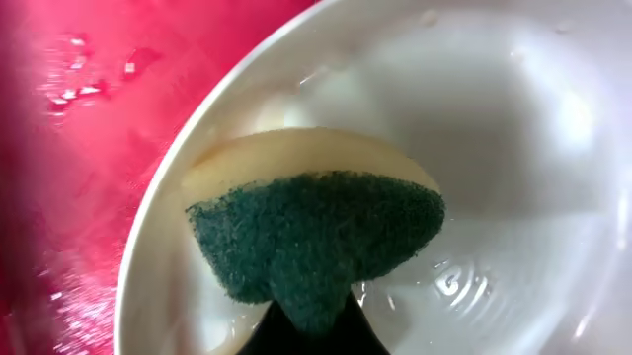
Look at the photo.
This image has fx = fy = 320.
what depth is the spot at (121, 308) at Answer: 3.4 inches
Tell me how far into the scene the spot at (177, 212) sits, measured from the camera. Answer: 3.3 inches
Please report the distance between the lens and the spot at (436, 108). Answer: 3.7 inches
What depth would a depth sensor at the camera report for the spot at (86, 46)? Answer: 2.8 inches
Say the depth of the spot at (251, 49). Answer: 3.1 inches
